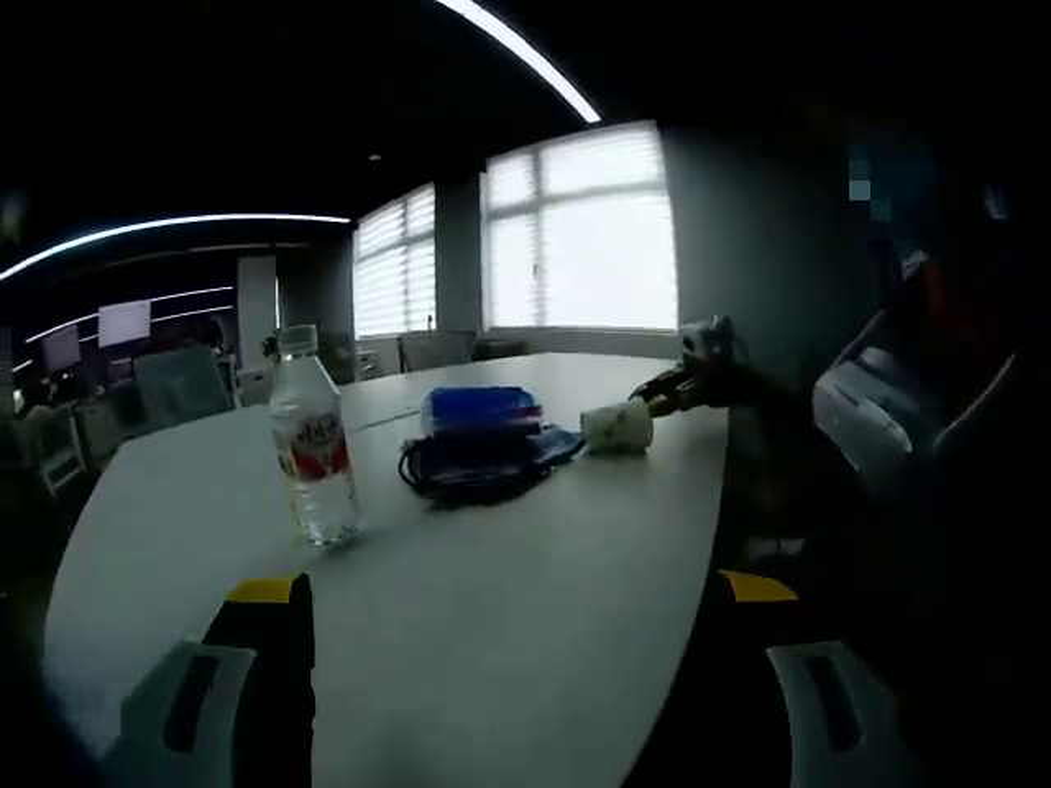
**Question:** Where is the paper cup located with respect to the camera? Answer as x, y, z in m, with axes x right, y down, z forward.
**Answer:** (0.123, 0.012, 0.431)

**Question:** How is the blue plastic packet positioned relative to the camera? Give its x, y, z in m, where the axes are x right, y down, z forward.
**Answer:** (-0.048, -0.009, 0.418)

